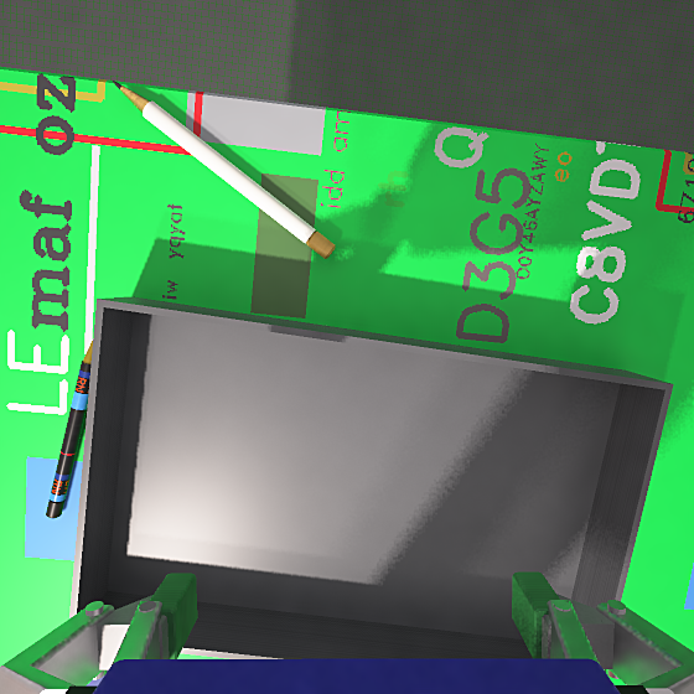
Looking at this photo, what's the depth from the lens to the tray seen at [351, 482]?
266 millimetres
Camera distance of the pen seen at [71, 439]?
253 millimetres
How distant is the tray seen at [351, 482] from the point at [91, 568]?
139 millimetres
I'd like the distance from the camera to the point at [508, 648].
273 millimetres
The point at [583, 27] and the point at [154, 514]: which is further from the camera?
the point at [583, 27]
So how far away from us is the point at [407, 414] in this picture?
262 millimetres
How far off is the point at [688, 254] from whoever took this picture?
259 millimetres
